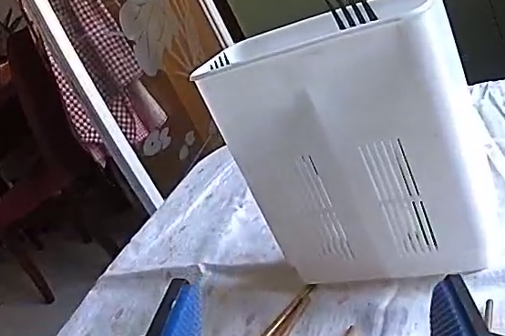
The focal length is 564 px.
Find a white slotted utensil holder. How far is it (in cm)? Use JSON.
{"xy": [358, 140], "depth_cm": 29.3}
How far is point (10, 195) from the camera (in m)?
2.04
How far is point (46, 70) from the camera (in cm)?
168.1
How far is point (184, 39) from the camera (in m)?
1.71
